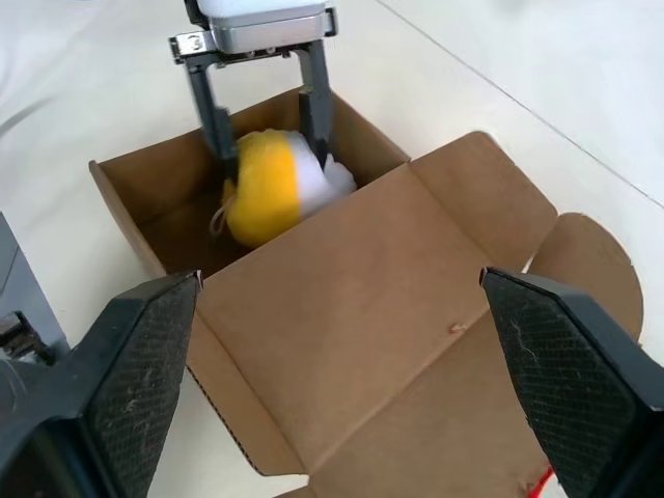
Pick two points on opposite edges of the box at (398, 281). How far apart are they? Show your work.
Physical span ≈ 19.7 cm
Edges: (199, 383), (550, 204)
Span in the image = √((550 - 199)² + (383 - 204)²) = 394 px
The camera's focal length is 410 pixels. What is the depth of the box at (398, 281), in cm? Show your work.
Distance = focal length × physical span / span in the image = 410 × 19.7 / 394 = 20.5 cm
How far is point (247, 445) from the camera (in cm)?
15.2
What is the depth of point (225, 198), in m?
0.24
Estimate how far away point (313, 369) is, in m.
0.19
